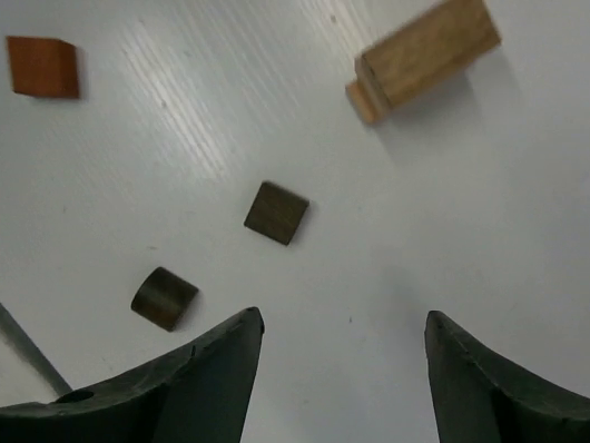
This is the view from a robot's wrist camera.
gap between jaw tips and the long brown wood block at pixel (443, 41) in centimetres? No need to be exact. I estimate 14 centimetres.
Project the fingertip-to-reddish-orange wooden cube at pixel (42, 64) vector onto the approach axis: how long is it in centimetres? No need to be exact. About 16 centimetres.
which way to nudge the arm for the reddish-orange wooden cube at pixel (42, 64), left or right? My answer: left.
